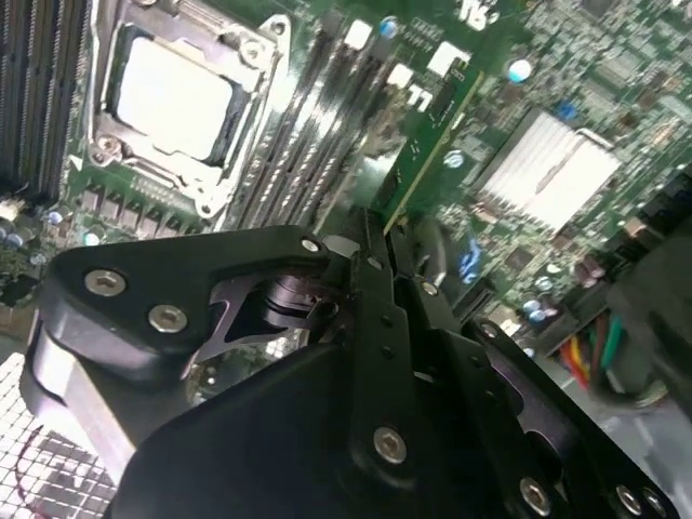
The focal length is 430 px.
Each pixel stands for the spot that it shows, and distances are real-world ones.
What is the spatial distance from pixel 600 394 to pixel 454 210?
10.8 centimetres

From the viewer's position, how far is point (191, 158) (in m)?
0.198

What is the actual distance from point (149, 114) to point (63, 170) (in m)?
0.064

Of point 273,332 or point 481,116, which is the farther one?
point 481,116

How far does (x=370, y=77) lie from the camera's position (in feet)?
0.579

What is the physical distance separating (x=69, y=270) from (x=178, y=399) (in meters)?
0.029

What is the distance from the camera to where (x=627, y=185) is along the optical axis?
197 mm

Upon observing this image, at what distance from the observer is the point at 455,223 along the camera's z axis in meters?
0.214

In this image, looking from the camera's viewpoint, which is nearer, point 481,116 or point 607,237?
point 481,116

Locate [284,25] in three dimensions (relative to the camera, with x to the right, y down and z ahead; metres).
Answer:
(-0.024, -0.092, 0.169)

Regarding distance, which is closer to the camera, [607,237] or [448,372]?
[448,372]

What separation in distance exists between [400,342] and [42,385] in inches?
2.72

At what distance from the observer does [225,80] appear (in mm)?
178

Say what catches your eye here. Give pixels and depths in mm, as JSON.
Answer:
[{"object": "finned heat sink", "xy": [553, 173], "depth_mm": 183}]

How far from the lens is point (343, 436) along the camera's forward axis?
0.066 meters

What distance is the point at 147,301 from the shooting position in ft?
0.247

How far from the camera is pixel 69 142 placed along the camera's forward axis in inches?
8.02

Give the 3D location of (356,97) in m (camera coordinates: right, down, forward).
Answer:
(0.005, -0.067, 0.182)
